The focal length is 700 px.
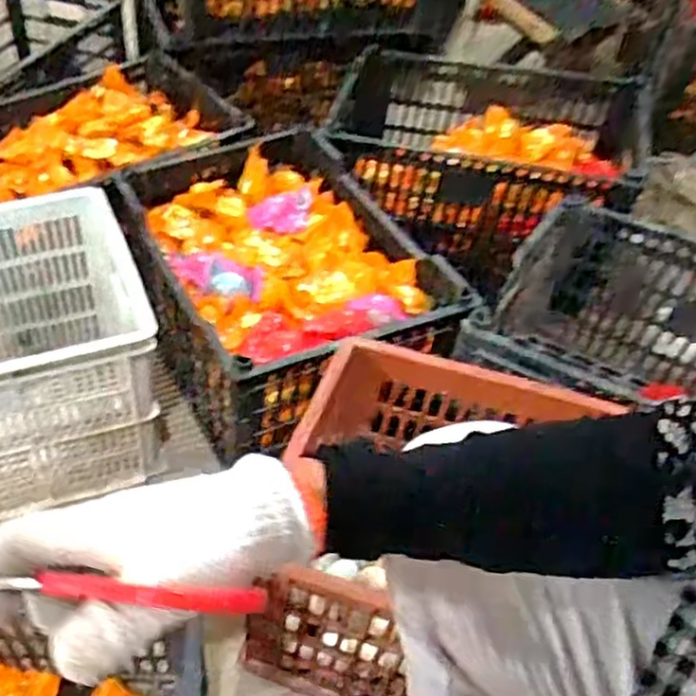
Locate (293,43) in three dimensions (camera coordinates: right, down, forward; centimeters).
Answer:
(-11.9, -52.2, 137.6)

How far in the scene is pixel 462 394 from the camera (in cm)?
78.4

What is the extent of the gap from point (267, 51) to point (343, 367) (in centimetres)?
85.1

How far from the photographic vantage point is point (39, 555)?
0.278 metres

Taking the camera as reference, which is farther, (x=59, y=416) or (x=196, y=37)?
(x=196, y=37)

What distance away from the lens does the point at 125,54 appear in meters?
1.586

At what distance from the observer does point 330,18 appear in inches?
53.28

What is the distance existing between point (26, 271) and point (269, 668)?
0.634 m

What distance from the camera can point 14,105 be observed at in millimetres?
1143

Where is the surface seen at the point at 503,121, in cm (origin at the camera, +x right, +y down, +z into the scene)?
(21.6, -33.1, 125.7)

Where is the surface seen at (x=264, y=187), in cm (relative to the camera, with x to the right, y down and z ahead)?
(-13.3, -22.4, 107.9)

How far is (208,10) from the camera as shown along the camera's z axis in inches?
50.83

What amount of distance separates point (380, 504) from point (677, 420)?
136 millimetres

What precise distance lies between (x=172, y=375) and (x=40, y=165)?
380 millimetres

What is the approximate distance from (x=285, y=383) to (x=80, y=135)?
0.555 m

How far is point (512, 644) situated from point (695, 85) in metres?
1.350

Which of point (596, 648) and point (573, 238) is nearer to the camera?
point (596, 648)

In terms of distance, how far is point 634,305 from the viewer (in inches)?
42.50

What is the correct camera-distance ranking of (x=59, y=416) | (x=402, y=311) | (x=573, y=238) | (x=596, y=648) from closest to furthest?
(x=596, y=648) < (x=59, y=416) < (x=402, y=311) < (x=573, y=238)

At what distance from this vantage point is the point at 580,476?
1.160 ft

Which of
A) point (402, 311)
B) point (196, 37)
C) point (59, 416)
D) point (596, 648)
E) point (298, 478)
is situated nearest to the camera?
point (298, 478)

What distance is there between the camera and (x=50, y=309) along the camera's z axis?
3.300ft

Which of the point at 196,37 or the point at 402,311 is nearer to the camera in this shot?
the point at 402,311
